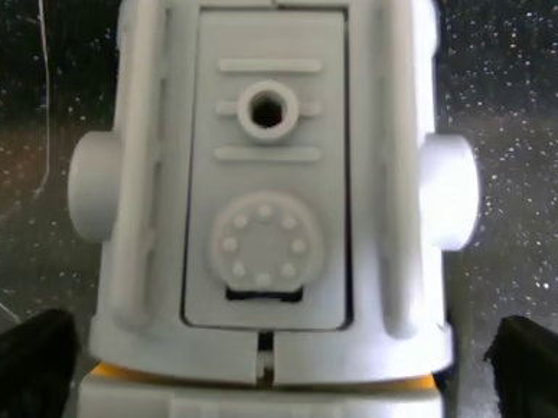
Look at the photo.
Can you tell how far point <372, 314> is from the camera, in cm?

6.6cm

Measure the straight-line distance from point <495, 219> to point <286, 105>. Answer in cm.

7.5cm

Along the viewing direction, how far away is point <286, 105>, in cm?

7.2cm

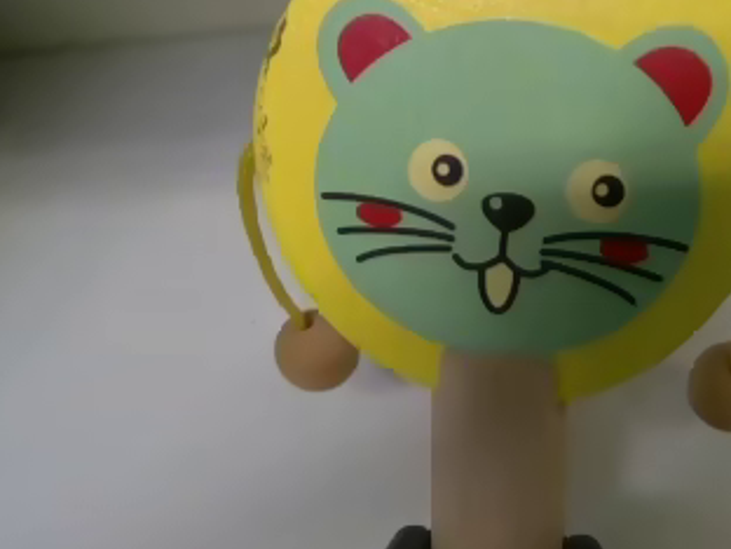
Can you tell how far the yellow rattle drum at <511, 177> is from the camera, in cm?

7.2cm

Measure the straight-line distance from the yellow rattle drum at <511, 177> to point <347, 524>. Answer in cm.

8.0cm

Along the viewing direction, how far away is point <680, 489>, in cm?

12.0cm

